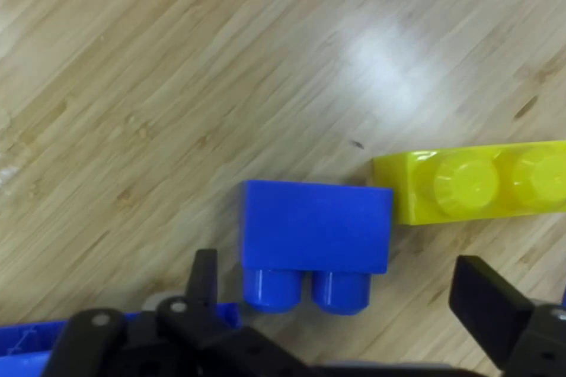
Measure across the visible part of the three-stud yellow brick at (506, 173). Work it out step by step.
Actual span ≈ 2.9 cm
Endpoints: (504, 144), (510, 216)
Span in pixels = √((510 − 504)² + (216 − 144)²) = 72 px
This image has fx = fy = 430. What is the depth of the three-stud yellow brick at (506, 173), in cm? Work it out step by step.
Depth = focal length × actual span / span in pixels = 430 × 2.9 / 72 = 17.3 cm
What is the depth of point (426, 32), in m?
0.217
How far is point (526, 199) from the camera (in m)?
0.169
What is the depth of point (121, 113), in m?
0.201
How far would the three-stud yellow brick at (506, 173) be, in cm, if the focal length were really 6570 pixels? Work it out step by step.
Depth = focal length × actual span / span in pixels = 6570 × 2.9 / 72 = 264.6 cm
